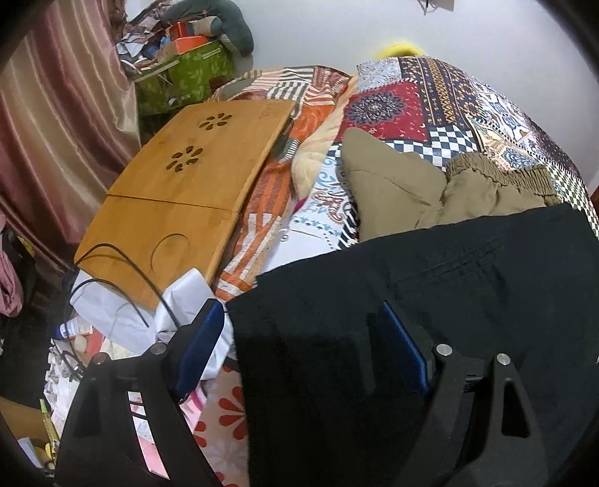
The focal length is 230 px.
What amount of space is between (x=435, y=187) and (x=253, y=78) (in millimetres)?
724

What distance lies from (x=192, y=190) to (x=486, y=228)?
1.244 feet

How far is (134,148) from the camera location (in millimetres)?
975

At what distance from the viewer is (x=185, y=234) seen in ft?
0.954

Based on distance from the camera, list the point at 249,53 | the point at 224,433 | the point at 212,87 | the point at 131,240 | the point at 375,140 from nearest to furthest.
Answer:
the point at 224,433 < the point at 375,140 < the point at 131,240 < the point at 212,87 < the point at 249,53

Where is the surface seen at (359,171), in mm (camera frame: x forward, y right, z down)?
(204, 55, -67)

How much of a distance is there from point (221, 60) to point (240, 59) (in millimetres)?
172

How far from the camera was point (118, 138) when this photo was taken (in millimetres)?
860

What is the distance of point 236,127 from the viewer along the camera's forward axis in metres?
0.423

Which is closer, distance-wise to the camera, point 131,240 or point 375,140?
point 375,140

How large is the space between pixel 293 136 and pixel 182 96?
857mm

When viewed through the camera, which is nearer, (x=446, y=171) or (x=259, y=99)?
(x=446, y=171)

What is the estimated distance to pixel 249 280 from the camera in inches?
11.92

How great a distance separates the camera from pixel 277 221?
0.338 metres

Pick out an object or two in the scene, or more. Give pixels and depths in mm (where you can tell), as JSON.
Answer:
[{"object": "curtain", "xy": [56, 112]}, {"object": "black cable", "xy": [139, 271]}, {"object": "wooden lap desk", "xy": [187, 187], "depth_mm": 336}, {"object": "patchwork bedspread", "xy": [412, 101], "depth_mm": 340}]

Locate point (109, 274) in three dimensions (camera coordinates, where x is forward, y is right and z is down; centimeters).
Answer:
(26.3, -29.6, 5.0)

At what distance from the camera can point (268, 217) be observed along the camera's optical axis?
0.342 metres

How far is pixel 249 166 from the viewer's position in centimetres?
35.3
